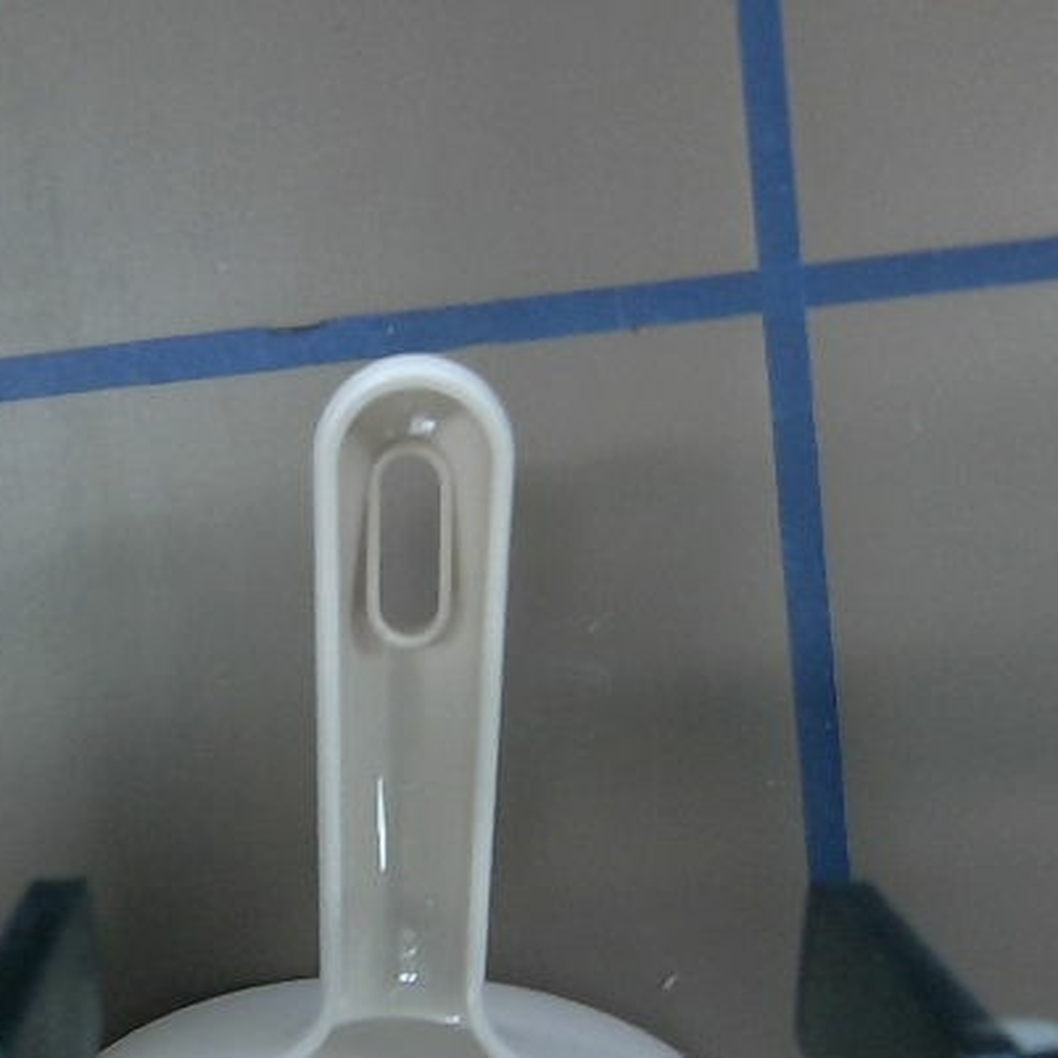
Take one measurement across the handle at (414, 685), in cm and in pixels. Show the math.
Real size ≈ 15.1 cm
Edges: (414, 357), (414, 1017)
Size in the image = 1017 − 357 = 660 px
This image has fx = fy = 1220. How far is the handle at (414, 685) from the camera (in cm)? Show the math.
Depth = focal length × real size ÷ size in the image = 1220 × 15.1 ÷ 660 = 27.9 cm
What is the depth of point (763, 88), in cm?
27.3
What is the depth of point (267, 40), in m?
0.275
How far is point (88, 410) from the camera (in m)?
0.280
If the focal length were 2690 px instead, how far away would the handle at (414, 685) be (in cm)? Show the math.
Depth = focal length × real size ÷ size in the image = 2690 × 15.1 ÷ 660 = 61.5 cm
